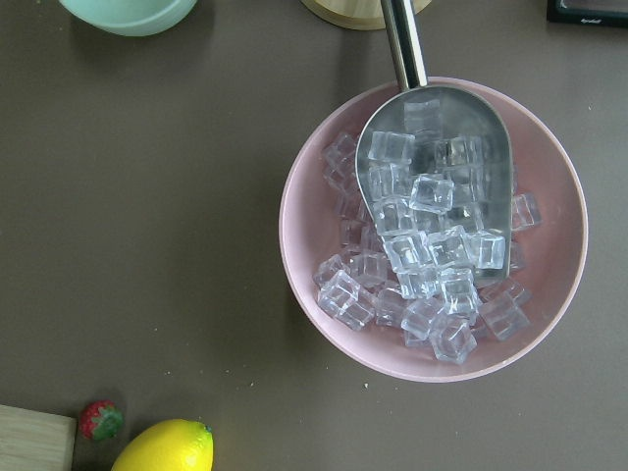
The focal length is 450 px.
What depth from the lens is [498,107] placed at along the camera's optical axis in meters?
0.304

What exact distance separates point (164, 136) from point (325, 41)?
0.169 metres

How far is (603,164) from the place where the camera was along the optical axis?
0.387m

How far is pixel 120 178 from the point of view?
41.2cm

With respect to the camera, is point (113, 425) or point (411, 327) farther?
point (113, 425)

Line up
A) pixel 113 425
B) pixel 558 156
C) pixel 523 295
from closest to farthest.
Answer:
pixel 558 156 < pixel 523 295 < pixel 113 425

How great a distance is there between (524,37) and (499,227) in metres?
0.203

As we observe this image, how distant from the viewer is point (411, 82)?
284mm

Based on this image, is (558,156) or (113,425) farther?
(113,425)

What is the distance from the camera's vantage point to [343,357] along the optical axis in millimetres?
391

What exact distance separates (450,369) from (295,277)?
120mm

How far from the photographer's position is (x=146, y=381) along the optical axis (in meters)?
0.399

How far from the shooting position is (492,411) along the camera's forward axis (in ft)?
1.253

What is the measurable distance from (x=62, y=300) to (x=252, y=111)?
24.2cm

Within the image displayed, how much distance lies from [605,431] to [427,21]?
1.255ft

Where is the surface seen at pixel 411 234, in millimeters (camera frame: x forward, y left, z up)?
(308, -65, 0)

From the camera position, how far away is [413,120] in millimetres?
307

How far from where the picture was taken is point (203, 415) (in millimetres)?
395

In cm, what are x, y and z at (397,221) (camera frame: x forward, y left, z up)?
(30.8, -5.6, 0.9)

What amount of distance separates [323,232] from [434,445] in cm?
20.4

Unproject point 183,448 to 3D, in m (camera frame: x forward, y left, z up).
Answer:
(0.347, 0.100, -0.165)

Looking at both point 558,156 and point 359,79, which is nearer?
point 558,156

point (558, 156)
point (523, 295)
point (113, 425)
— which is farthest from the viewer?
point (113, 425)
